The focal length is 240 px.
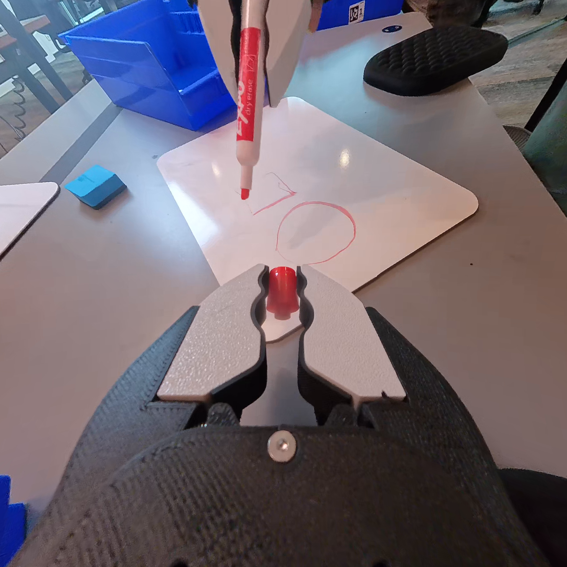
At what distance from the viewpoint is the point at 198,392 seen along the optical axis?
2.52 inches

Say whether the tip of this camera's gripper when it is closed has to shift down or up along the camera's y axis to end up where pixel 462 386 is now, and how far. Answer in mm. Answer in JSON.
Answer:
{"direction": "down", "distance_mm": 69}

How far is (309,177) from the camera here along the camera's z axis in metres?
0.259

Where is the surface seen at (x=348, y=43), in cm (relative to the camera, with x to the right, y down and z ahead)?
(12.0, -44.3, 44.0)

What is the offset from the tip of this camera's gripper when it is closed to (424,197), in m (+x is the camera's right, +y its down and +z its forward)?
(0.129, -0.070, 0.073)

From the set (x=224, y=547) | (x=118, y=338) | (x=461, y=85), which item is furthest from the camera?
(x=461, y=85)

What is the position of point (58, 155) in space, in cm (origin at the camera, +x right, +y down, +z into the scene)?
(-37.5, -21.3, 39.5)

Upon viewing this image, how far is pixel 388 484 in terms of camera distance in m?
0.045

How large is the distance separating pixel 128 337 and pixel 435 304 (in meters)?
0.236

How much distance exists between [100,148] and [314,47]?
43.5 cm

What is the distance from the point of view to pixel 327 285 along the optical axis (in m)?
0.109

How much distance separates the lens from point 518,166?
22.0cm

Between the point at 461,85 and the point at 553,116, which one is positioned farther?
the point at 461,85

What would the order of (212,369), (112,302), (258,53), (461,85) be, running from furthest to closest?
(461,85) → (112,302) → (258,53) → (212,369)

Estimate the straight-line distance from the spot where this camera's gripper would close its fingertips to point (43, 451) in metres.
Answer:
0.200

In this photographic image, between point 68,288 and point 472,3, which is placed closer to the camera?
point 68,288

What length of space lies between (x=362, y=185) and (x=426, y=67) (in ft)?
0.701

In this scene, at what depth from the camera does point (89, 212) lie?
29.5cm

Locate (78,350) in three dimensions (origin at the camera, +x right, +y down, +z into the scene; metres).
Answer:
(-0.167, 0.055, 0.194)

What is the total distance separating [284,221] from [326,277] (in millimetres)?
132

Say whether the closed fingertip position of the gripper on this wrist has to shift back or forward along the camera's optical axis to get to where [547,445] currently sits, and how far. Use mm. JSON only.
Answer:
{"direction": "back", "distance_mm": 24}

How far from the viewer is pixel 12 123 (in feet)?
8.589

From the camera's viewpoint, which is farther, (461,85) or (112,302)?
(461,85)

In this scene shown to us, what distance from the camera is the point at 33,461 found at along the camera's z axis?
0.156 metres

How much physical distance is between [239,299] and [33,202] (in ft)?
1.332

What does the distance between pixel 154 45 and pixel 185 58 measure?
61 mm

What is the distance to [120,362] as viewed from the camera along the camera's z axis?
183 millimetres
